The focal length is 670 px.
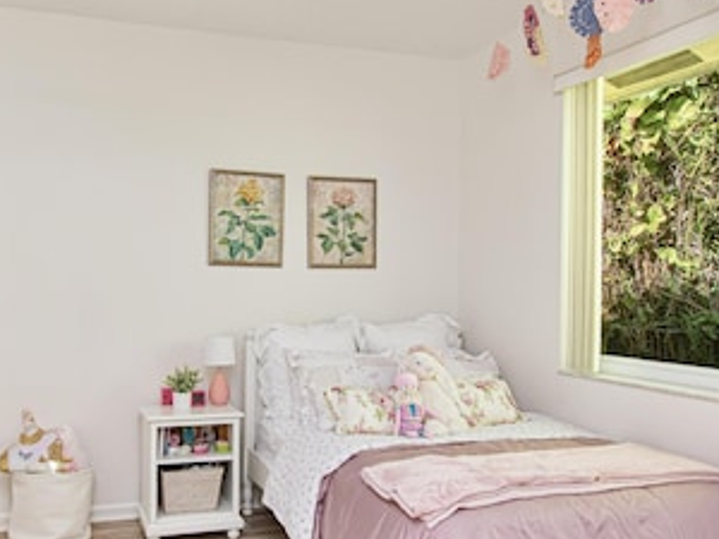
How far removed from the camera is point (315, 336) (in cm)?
368

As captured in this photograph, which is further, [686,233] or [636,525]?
[686,233]

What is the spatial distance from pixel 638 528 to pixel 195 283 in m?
2.42

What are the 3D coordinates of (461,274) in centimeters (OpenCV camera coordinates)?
(61, 3, 444)

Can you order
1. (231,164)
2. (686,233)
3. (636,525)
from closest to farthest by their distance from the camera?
(636,525) < (686,233) < (231,164)

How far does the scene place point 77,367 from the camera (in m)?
3.43

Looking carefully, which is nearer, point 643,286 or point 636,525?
point 636,525

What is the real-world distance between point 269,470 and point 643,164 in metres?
2.31

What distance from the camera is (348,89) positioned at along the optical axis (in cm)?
416

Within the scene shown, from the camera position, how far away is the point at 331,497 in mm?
2632

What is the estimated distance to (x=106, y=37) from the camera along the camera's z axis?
353 cm

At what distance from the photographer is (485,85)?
4234 mm

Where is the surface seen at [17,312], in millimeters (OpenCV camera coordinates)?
(-1811, 227, 3300)

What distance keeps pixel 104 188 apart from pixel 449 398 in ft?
6.89

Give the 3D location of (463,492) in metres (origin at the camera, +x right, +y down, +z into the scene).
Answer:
(0.31, 0.70, 2.16)

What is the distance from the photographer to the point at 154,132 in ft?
11.9

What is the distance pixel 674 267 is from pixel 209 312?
2.30 meters

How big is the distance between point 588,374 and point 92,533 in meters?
2.61

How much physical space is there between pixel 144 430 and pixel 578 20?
8.88 ft

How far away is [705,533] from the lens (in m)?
2.39

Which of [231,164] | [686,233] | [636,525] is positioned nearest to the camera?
[636,525]

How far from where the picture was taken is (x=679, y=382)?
3171 mm

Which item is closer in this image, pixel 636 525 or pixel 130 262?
pixel 636 525
